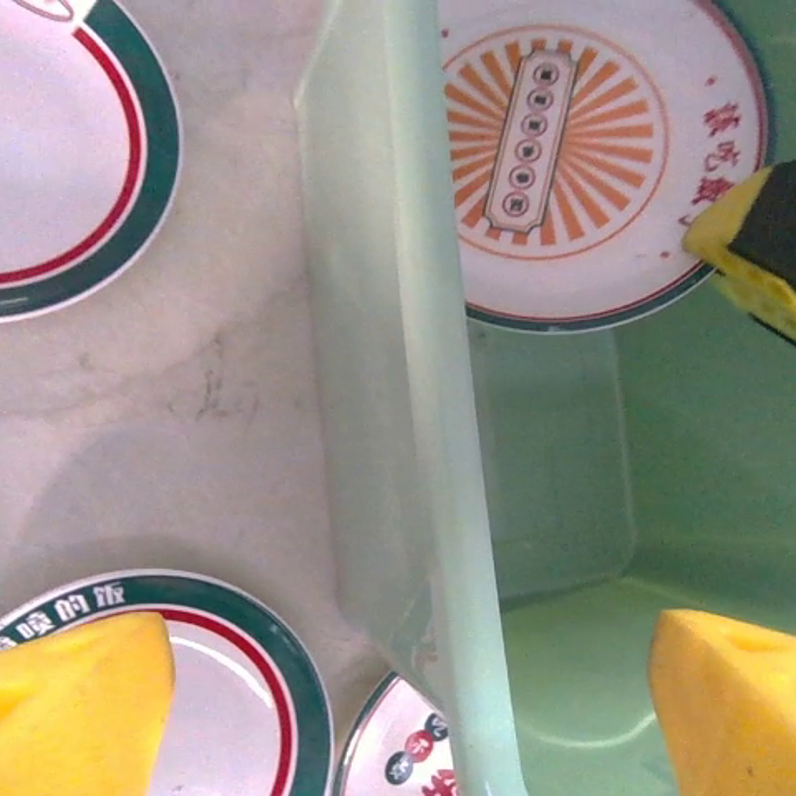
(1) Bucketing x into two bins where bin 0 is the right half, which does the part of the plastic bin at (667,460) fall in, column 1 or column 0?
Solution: column 0
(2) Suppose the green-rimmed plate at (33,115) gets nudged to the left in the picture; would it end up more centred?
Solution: no
